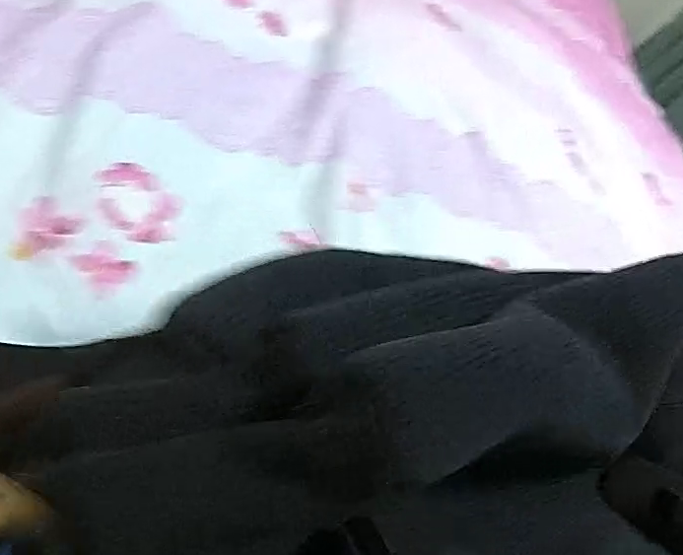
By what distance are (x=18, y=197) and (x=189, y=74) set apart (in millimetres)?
200

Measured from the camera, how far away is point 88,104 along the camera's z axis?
42.7 centimetres

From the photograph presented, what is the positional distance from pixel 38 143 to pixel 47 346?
0.159 m

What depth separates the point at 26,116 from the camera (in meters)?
0.393

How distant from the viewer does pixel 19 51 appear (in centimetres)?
41.3

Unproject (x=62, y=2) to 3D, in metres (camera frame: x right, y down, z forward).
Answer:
(-0.226, -0.255, 0.460)

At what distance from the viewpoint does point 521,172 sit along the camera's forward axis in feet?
2.474

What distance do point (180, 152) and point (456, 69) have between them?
45.8 cm

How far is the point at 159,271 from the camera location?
15.34 inches

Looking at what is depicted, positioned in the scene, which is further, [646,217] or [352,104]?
[646,217]

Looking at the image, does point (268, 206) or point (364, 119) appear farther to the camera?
point (364, 119)

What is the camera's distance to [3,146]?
0.375 m

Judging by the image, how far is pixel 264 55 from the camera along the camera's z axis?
1.857 feet

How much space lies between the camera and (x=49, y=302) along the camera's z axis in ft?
1.123

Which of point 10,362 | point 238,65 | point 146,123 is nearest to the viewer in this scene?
point 10,362

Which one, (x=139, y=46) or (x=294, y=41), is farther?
(x=294, y=41)

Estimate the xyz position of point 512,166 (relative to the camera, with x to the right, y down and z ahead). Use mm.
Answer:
(220, -143, 745)

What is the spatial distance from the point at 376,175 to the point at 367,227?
0.068m

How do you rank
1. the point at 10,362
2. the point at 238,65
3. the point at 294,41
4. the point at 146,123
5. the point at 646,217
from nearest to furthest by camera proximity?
the point at 10,362 → the point at 146,123 → the point at 238,65 → the point at 294,41 → the point at 646,217

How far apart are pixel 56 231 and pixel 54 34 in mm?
197

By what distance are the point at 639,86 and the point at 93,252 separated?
5.253 ft

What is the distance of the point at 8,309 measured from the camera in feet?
1.081

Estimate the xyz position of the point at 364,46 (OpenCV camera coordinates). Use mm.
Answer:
(38, -267, 673)
